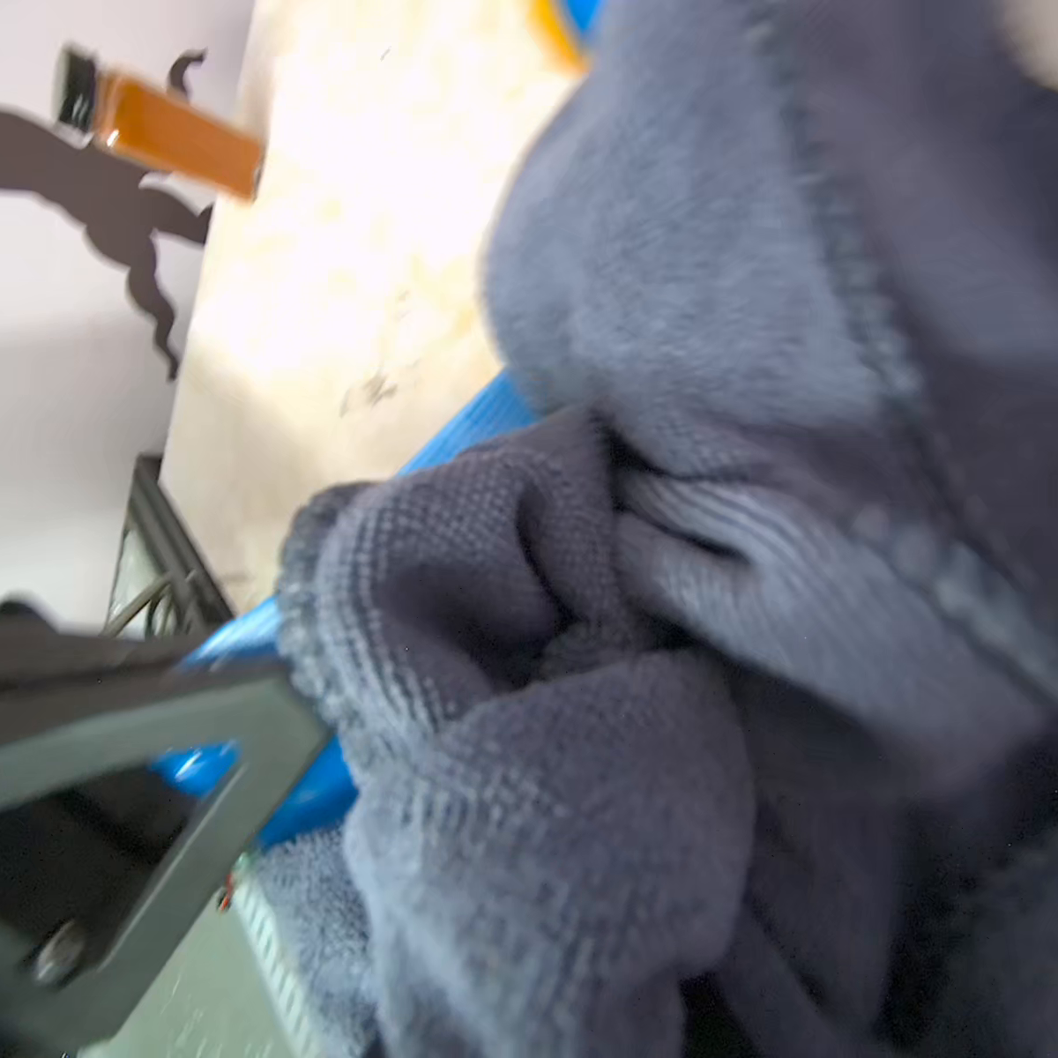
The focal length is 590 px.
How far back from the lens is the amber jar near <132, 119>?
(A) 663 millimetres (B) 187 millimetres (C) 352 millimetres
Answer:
C
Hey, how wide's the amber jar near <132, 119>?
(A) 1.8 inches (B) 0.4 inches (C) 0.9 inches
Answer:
A
